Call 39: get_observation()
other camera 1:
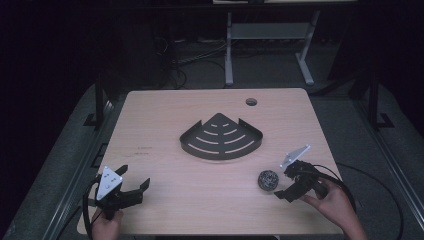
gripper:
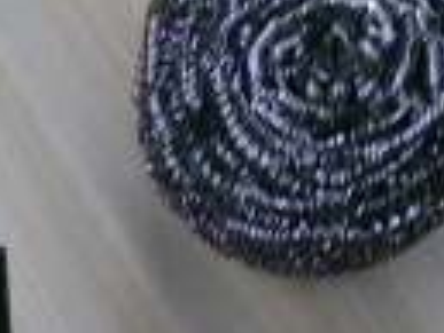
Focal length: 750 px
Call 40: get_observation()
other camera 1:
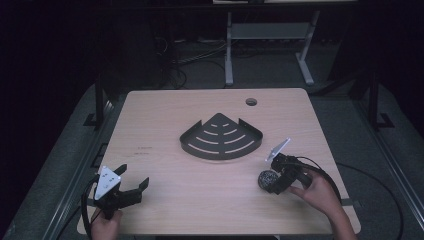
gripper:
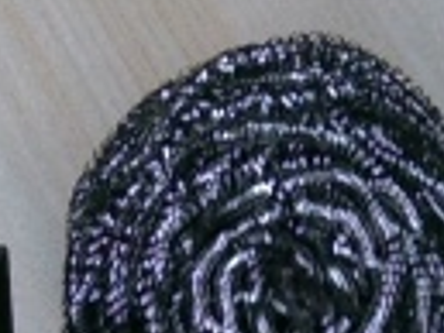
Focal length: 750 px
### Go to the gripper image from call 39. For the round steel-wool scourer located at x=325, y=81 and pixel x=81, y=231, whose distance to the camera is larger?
pixel x=81, y=231

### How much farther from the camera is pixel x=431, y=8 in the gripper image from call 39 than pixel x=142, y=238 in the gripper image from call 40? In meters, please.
0.021

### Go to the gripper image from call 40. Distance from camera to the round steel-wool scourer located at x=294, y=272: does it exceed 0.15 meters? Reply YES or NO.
NO

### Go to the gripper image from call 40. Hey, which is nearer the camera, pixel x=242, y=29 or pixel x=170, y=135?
pixel x=170, y=135

